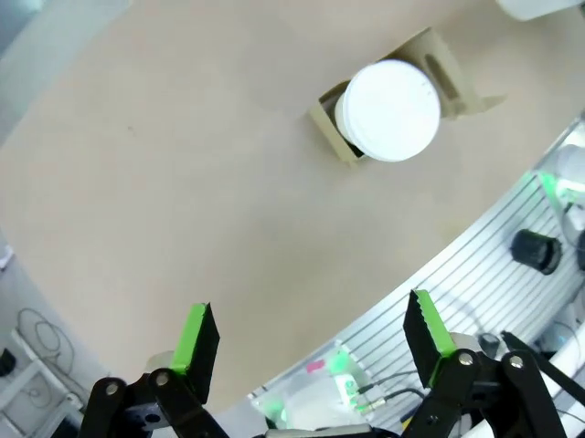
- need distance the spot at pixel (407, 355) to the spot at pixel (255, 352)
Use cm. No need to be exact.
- The distance is about 37 centimeters.
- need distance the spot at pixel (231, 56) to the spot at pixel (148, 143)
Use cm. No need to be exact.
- The distance is about 17 centimeters.
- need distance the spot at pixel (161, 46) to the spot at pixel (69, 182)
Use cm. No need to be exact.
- The distance is about 25 centimeters.
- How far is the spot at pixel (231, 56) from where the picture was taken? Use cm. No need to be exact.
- Close to 42 centimeters.
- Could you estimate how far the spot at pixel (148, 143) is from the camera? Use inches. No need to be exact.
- 17 inches.
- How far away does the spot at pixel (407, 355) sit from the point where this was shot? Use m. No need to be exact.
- It's roughly 0.67 meters from the lens.
